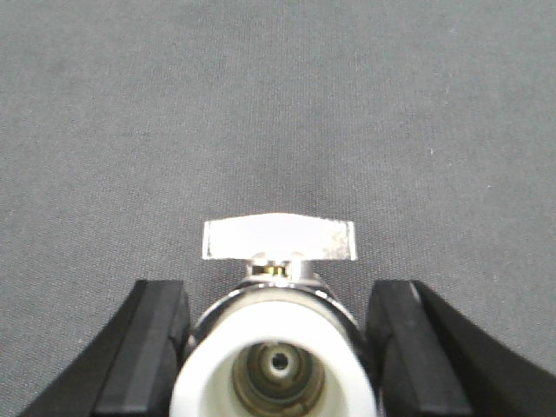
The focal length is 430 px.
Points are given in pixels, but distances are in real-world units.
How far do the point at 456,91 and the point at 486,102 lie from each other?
0.99 inches

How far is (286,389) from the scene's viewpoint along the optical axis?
0.117 m

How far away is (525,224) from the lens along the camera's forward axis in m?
0.303

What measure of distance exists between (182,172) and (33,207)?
108mm

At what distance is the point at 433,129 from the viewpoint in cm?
33.9

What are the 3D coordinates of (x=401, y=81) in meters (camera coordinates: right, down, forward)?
(0.104, -0.095, 0.363)

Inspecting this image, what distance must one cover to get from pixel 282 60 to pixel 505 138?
19.0 cm

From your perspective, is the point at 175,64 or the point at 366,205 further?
the point at 175,64

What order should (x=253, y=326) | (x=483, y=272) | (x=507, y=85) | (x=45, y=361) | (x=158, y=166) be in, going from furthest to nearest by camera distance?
(x=507, y=85) > (x=158, y=166) > (x=483, y=272) > (x=45, y=361) > (x=253, y=326)

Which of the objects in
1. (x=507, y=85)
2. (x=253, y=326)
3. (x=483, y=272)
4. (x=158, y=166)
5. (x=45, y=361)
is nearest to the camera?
(x=253, y=326)

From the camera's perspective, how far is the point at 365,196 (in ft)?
1.030

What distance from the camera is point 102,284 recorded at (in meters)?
0.283

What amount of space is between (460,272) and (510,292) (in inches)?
1.27

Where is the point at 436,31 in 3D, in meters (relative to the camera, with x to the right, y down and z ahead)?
(0.143, -0.146, 0.390)

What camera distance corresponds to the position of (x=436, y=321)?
0.289ft

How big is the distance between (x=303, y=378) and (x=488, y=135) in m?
0.285

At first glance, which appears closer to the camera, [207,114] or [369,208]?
[369,208]

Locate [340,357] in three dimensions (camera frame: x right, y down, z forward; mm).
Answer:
(13, 33, 87)

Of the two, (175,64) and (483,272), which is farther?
(175,64)

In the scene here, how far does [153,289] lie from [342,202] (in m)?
0.225

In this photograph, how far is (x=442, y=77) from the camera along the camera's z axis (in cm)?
36.5

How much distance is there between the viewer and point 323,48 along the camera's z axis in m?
0.381

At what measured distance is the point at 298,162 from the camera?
12.82 inches
